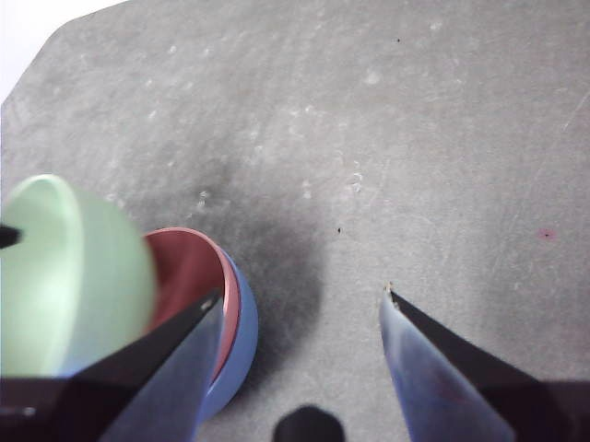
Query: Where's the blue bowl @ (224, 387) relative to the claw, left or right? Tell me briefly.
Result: I'd say left.
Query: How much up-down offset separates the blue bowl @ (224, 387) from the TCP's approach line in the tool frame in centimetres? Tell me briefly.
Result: 12.8 centimetres down in the wrist view.
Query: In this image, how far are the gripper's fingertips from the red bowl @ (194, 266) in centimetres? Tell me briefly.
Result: Approximately 24.3 centimetres.
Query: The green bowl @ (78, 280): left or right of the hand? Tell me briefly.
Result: My answer: left.
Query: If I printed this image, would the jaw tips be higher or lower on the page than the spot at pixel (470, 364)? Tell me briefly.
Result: In the image, the jaw tips appear higher than the spot at pixel (470, 364).
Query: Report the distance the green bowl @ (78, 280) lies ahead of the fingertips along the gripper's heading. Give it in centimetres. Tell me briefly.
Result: 9.8 centimetres or so.
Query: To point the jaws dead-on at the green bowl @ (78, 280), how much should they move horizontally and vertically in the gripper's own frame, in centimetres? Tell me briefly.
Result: It's 12.3 centimetres left and 4.2 centimetres down.
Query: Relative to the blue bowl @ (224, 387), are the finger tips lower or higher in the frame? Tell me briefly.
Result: The finger tips are higher in the frame.
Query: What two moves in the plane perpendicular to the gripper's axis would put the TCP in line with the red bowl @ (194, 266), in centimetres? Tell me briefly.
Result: It's 9.1 centimetres left and 9.0 centimetres down.
